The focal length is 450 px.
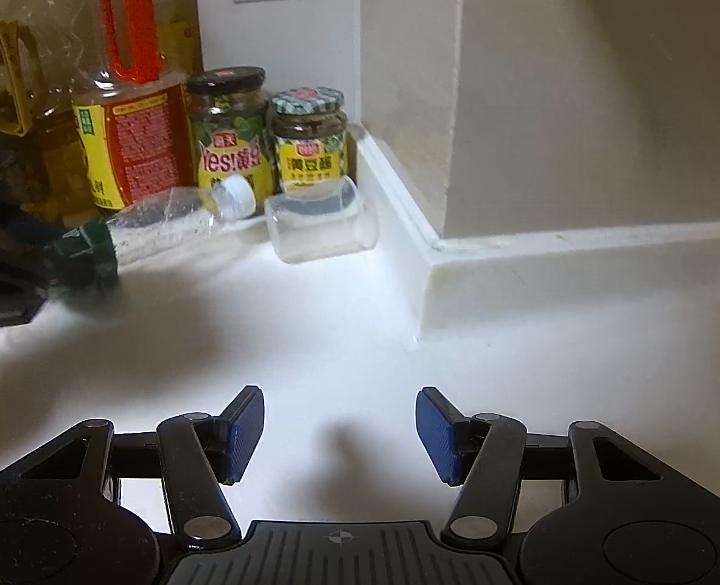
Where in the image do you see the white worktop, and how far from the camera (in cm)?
(554, 340), 26.4 cm

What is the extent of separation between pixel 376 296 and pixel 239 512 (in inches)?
6.50

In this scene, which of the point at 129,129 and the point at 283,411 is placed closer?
the point at 283,411

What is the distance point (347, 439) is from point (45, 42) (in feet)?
1.398

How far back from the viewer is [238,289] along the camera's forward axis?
30.4cm

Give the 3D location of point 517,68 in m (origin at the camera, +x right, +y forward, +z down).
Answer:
(0.079, 0.195, -0.109)

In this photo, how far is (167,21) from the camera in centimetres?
30.8

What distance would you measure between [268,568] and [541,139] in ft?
0.773

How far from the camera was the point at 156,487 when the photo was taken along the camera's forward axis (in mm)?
176

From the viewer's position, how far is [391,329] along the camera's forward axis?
0.894 ft

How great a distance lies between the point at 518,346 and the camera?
26.1 cm

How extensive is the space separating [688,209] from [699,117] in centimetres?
7.6

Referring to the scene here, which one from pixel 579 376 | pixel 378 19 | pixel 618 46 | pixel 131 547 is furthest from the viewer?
pixel 378 19

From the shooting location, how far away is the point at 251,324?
277 millimetres

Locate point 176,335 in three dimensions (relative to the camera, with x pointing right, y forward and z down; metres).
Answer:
(-0.114, 0.267, 0.027)

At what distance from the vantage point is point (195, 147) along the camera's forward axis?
1.149 feet

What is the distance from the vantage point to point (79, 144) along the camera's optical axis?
0.345 m

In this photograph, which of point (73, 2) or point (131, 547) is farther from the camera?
point (73, 2)
